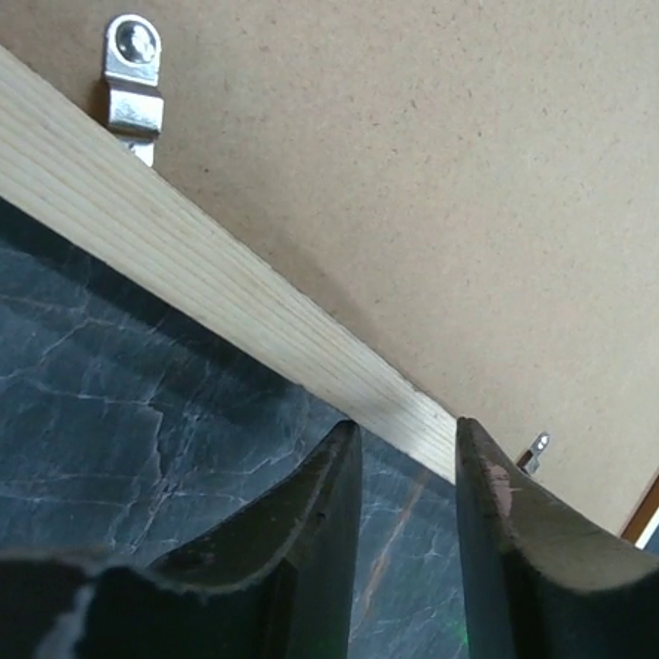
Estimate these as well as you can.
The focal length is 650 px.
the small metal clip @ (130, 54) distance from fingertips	9.3 cm
